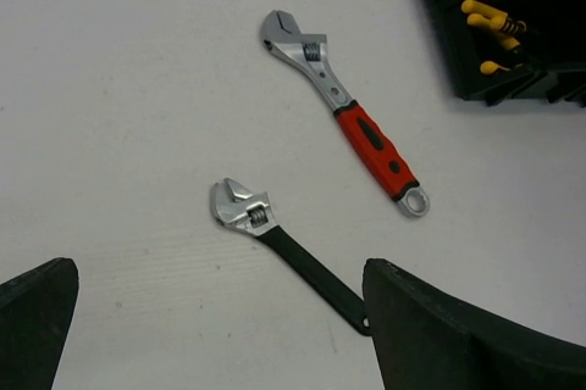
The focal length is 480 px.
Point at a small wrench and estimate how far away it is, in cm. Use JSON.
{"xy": [303, 51], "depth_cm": 47.8}
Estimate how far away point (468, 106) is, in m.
0.531
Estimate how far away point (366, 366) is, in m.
0.410
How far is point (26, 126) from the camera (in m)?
0.391
